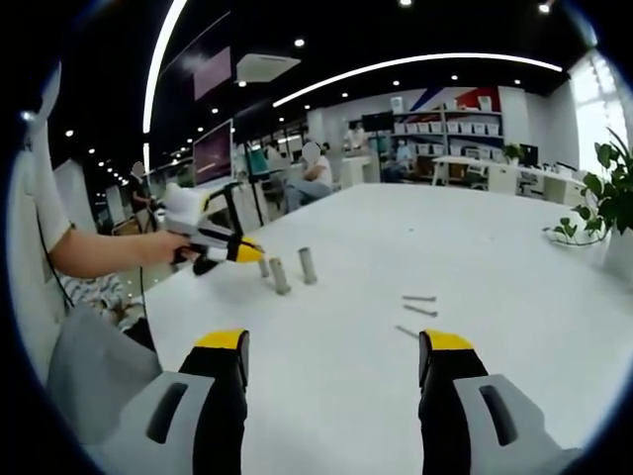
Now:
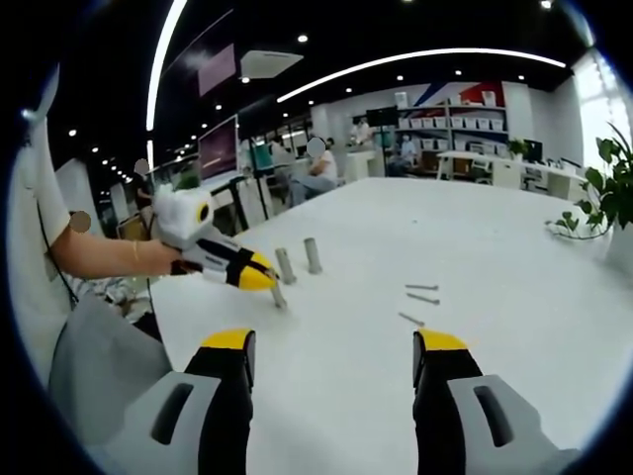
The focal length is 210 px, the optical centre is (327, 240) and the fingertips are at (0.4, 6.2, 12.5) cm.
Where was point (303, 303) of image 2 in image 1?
[297, 312]
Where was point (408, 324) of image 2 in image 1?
[406, 337]
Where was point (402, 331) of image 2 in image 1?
[399, 342]
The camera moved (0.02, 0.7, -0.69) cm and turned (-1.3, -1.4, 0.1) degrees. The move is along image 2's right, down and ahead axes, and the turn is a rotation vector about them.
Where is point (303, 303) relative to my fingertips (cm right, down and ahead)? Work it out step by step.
Same point in image 1: (297, 312)
Lens distortion: small
Without the rotation = (297, 312) rotated by (1.3, 1.4, -0.1) degrees = (303, 307)
Shift in y = 307 - 303 = 4 px, too small to triangulate
Depth: about 31.1 cm
Right of the camera: about -3.7 cm
Down from the camera: about 9.6 cm
Offset = (right, down, depth) - fingertips = (-3.7, 9.6, 31.1) - (0.4, 6.2, 12.5) = (-4.1, 3.4, 18.6) cm
Between the fingers? no
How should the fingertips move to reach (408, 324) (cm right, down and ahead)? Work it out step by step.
Same point in image 1: (406, 337)
Lens distortion: too large to triangulate
Depth: about 23.6 cm
Right of the camera: about 10.3 cm
Down from the camera: about 10.6 cm
Offset = (right, down, depth) - fingertips = (10.3, 10.6, 23.6) - (0.4, 6.2, 12.5) = (9.9, 4.4, 11.1) cm
Between the fingers? no
